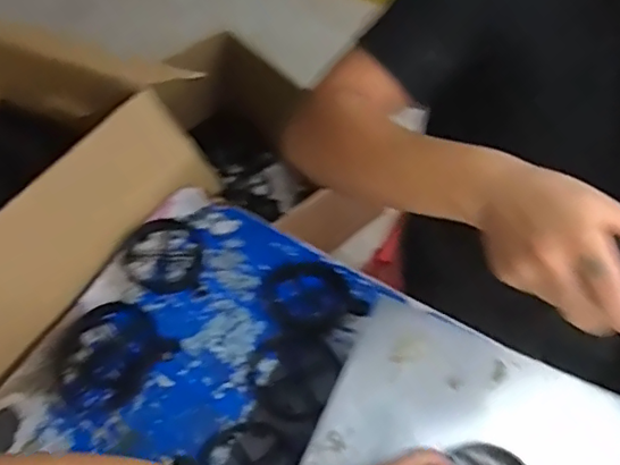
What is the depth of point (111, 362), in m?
0.726
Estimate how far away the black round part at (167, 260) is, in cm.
82.2
